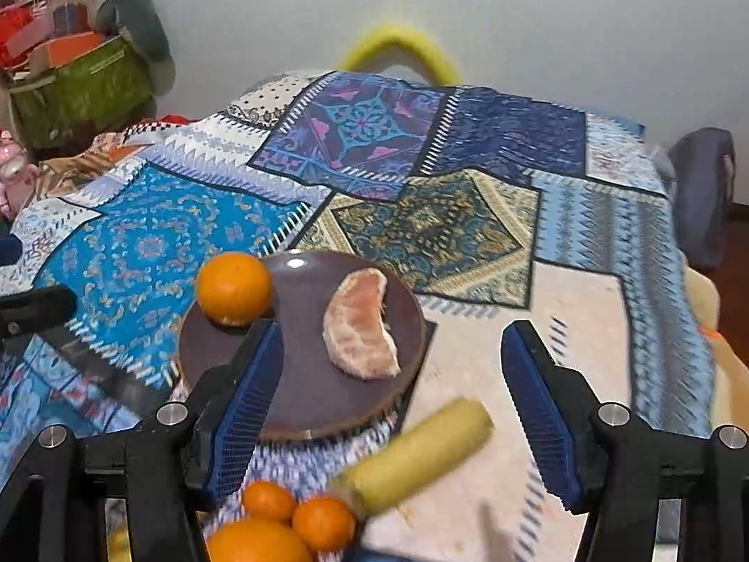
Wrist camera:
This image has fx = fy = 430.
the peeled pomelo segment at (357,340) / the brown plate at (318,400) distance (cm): 5
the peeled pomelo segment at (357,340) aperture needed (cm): 5
